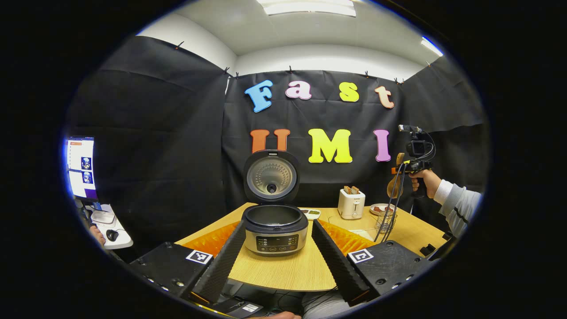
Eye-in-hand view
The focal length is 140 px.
Does the lid at (270, 166) have a width larger than 330 mm? Answer yes or no.
No
closer one? the lid at (270, 166) / the rice cooker at (262, 223)
rice cooker
